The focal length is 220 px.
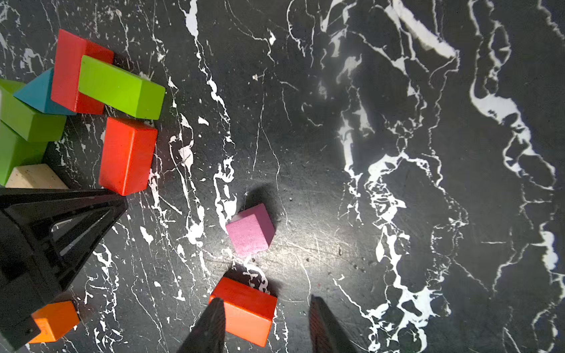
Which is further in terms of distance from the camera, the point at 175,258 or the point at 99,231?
the point at 175,258

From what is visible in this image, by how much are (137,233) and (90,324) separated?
15.2cm

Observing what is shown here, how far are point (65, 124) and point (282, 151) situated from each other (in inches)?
9.25

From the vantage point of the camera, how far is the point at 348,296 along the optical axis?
8.15 inches

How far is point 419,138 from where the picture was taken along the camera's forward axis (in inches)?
7.00

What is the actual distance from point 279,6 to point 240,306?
23.5 centimetres

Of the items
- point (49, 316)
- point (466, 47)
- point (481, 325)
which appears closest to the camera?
point (466, 47)

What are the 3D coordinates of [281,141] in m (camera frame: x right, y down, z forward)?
(-0.002, -0.028, 0.194)

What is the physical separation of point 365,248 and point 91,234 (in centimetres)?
23.3

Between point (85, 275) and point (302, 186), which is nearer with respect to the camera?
point (302, 186)

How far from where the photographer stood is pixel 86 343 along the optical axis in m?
0.275

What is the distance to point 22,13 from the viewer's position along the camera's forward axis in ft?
0.709

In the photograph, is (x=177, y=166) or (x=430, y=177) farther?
(x=177, y=166)

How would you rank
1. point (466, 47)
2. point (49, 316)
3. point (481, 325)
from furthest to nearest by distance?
point (49, 316) > point (481, 325) > point (466, 47)

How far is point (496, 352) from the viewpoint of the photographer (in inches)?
7.64

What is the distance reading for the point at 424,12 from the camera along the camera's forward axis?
16.5 centimetres

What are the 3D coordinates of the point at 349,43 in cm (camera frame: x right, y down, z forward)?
(5.0, -9.4, 17.5)

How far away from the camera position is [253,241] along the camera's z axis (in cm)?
18.0

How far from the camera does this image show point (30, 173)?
21.7cm

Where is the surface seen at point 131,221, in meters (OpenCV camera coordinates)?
(-0.164, 0.045, 0.233)

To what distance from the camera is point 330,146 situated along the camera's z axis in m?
0.189

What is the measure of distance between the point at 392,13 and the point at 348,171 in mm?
110

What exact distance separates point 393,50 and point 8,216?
0.865 feet
